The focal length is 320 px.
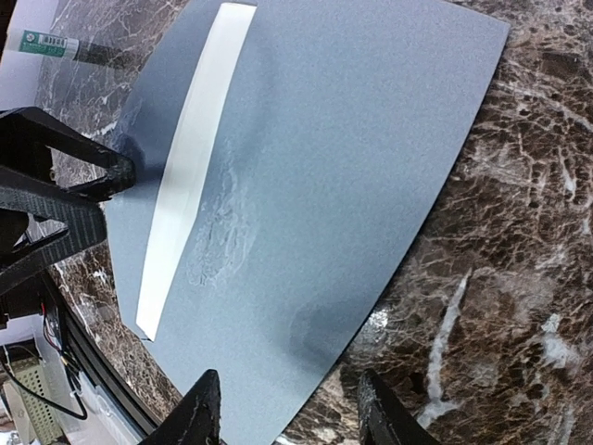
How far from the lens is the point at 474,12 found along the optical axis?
70 millimetres

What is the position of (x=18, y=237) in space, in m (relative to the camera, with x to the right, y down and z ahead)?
(-0.151, 0.008, 0.133)

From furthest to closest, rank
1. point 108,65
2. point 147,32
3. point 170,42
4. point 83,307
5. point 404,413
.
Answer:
point 83,307 > point 108,65 > point 147,32 > point 170,42 > point 404,413

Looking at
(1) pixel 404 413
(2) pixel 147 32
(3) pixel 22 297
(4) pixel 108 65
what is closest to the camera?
(1) pixel 404 413

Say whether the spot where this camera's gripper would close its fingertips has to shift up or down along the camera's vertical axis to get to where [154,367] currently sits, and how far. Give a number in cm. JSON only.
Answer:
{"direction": "down", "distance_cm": 4.4}

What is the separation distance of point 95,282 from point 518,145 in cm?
28.2

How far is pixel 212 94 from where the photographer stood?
125mm

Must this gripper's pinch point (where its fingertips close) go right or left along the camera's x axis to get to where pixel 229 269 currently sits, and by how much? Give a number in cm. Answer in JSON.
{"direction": "left", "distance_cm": 2.5}

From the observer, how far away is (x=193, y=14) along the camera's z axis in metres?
0.133

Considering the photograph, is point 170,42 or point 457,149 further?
point 170,42

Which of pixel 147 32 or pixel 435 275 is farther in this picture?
pixel 147 32

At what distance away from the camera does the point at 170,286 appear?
6.05 inches

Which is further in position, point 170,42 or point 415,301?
point 170,42

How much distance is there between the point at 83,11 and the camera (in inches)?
9.95

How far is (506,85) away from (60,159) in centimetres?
37.0

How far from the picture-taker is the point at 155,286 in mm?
163

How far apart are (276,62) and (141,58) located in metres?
0.118

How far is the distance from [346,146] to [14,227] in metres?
0.174

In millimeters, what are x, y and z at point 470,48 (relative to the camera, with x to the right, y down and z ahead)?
(53, -51, 73)

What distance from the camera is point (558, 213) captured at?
0.210 ft

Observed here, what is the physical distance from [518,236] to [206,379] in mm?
98

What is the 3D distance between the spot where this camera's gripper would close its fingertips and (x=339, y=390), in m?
0.025

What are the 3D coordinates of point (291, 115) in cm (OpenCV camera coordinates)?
(0.1, -3.7, 10.6)

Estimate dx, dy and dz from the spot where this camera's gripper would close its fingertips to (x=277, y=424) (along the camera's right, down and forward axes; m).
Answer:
(-0.005, 0.039, 0.031)

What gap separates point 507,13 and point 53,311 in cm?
46.6

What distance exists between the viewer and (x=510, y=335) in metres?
0.073

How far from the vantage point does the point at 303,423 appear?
11.7cm
